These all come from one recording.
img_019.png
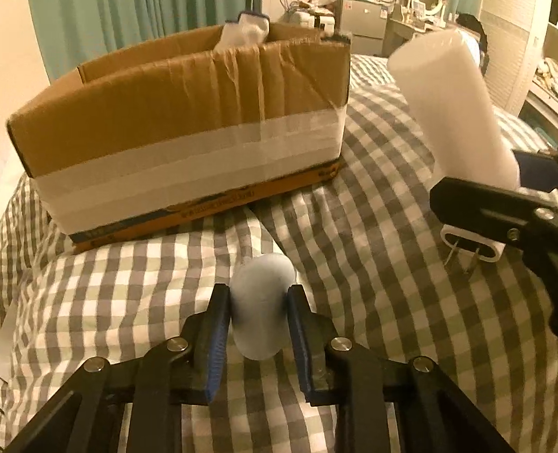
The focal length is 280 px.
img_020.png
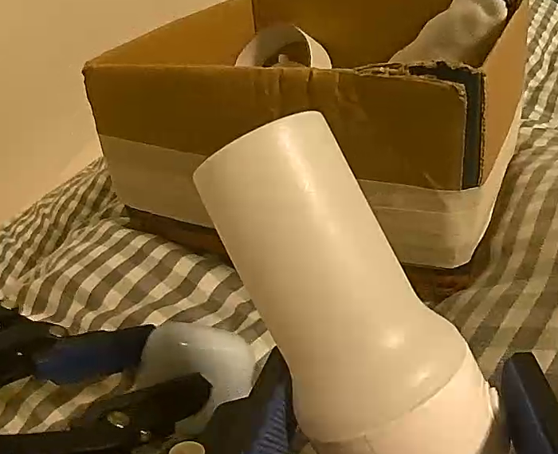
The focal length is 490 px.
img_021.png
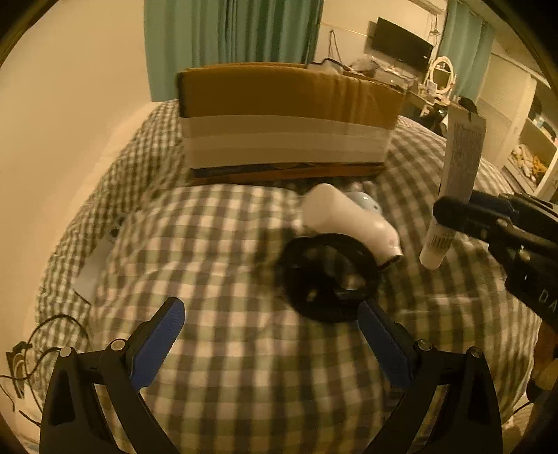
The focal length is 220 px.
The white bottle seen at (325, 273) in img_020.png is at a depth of 0.099 m.
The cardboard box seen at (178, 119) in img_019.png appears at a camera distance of 0.149 m.
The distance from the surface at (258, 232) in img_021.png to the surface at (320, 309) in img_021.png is 0.075 m.
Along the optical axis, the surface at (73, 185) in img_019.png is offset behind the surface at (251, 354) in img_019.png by 0.027 m.
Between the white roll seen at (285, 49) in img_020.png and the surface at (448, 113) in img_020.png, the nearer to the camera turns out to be the surface at (448, 113) in img_020.png.
